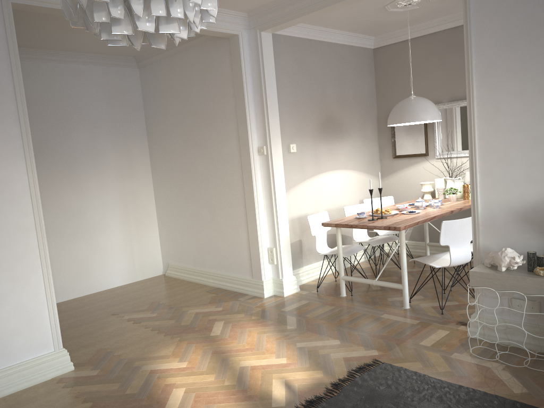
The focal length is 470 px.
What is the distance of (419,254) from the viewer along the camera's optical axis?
5.98 m

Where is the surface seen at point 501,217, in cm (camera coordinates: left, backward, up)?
(-154, -316, -4)

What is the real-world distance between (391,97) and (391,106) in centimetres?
11

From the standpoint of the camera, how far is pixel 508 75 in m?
3.00

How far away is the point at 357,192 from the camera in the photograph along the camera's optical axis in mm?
5914

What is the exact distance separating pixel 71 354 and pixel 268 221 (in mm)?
2153

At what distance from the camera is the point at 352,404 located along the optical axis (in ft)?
8.68

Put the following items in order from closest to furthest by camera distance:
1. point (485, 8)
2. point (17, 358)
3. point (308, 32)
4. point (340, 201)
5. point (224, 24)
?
point (485, 8)
point (17, 358)
point (224, 24)
point (308, 32)
point (340, 201)

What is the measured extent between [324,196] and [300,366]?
262 centimetres

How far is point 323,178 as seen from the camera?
5443 mm

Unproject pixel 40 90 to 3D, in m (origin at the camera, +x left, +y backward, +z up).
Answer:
(2.54, -5.16, 1.32)

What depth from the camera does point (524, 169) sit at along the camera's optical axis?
9.89 ft

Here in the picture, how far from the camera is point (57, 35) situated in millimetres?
4618

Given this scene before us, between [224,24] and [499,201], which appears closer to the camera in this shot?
[499,201]

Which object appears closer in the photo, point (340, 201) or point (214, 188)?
point (214, 188)

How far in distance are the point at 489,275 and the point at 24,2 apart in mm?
3585

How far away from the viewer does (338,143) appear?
221 inches

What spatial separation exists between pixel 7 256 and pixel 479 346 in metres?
3.26

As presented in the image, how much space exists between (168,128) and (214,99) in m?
0.98

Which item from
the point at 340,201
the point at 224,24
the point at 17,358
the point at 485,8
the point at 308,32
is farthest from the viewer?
the point at 340,201

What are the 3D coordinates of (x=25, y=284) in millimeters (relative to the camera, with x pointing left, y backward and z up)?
(1713, -3271, -507)

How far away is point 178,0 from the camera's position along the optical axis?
1.03 meters

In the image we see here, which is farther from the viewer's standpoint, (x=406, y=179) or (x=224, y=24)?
(x=406, y=179)
